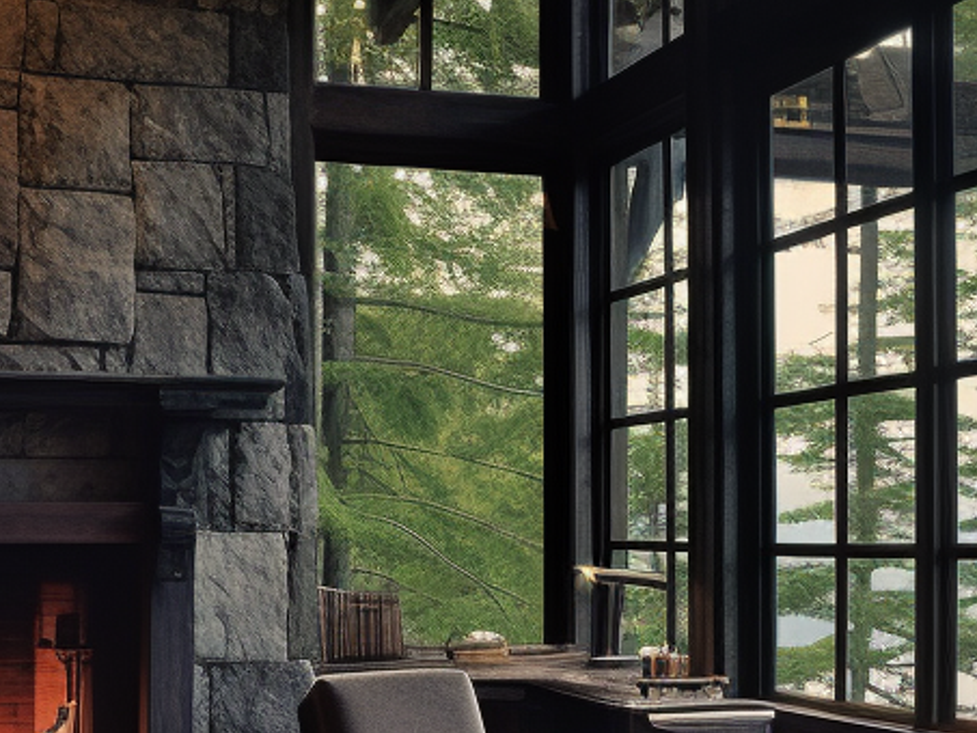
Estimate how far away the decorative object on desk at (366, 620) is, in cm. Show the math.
Edge pixels: (320, 625), (402, 626)
Real span ≈ 29.5 cm
Span in the image = sqrt((402 - 320)^2 + (626 - 625)^2) = 82 px
Focal length ≈ 1710 px
Depth = focal length * real span / span in the image = 1710 * 29.5 / 82 = 615.2 cm
